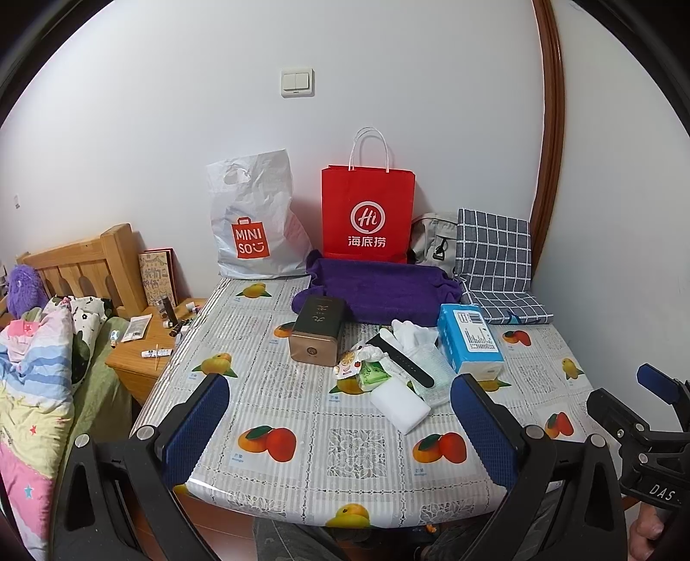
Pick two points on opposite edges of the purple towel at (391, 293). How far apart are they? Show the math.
Real size: about 34.1 cm
Edge pixels: (310, 282), (456, 302)
Size in pixels = sqrt((456 - 310)^2 + (302 - 282)^2) = 147 px
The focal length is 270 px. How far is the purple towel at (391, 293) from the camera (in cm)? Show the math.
Depth = focal length * real size / size in pixels = 270 * 34.1 / 147 = 62.6 cm
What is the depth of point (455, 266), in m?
0.639
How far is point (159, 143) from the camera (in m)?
0.596
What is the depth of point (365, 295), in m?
0.624
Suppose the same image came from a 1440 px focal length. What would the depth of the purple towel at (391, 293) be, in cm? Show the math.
Depth = focal length * real size / size in pixels = 1440 * 34.1 / 147 = 334.0 cm
